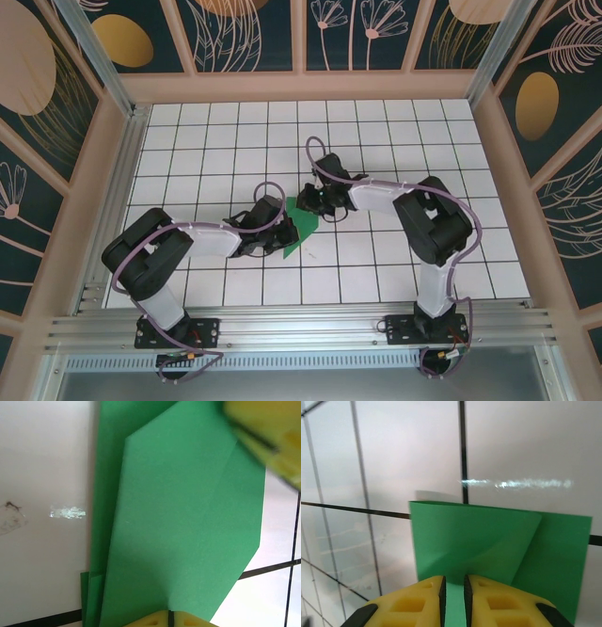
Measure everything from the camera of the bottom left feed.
State the distance between the gripper fingertips and the paper at 180,516. A rough figure will do.
4 cm
